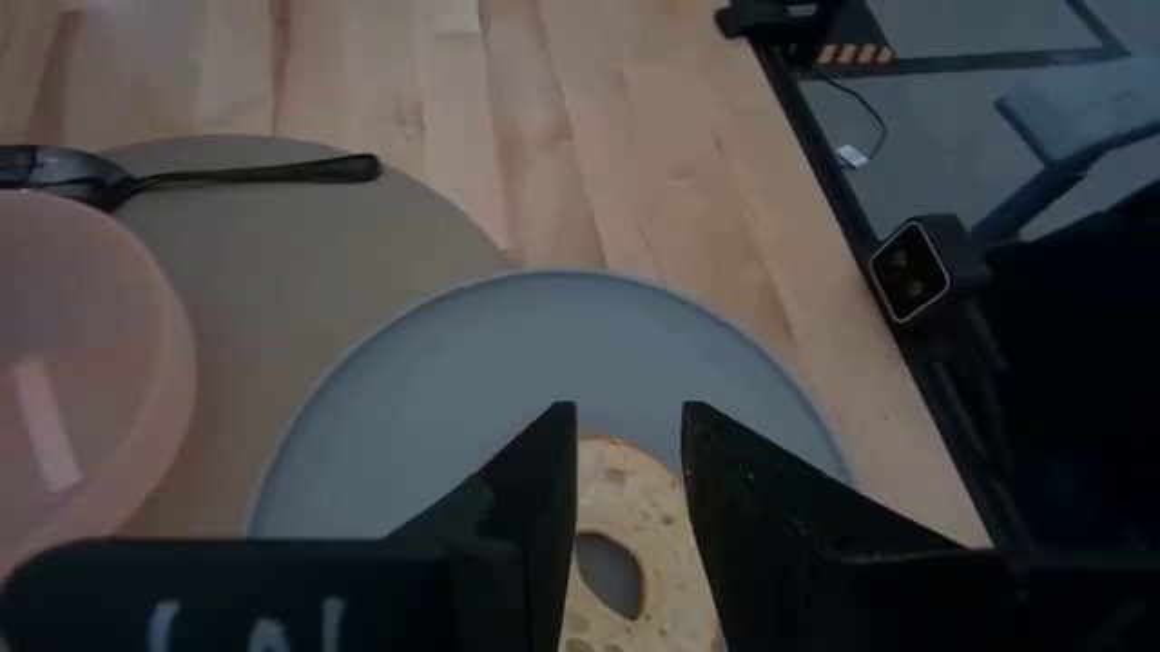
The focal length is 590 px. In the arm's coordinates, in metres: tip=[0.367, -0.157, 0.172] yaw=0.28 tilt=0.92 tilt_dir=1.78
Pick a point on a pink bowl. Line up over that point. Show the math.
Pink bowl: pixel (98, 368)
Where the gripper would land: (576, 587)
Offset right in the image: about -0.232 m
Offset up in the image: about 0.093 m
Image right, in the arm's axes = (cos(yaw), sin(yaw)) = (cos(0.28), sin(0.28)) = (0.961, 0.276)
Image up, in the arm's axes = (-sin(yaw), cos(yaw)) = (-0.276, 0.961)
Move = offset right * image right + offset up * image up = -0.232 * (0.961, 0.276) + 0.093 * (-0.276, 0.961) = (-0.249, 0.025) m
New position = tip + move = (0.367, -0.157) + (-0.249, 0.025) = (0.118, -0.132) m
Distance to move = sqrt((-0.249)^2 + 0.025^2) = 0.250 m
Lined up before moving (within 0.02 m)? 0.250 >= 0.02, so no
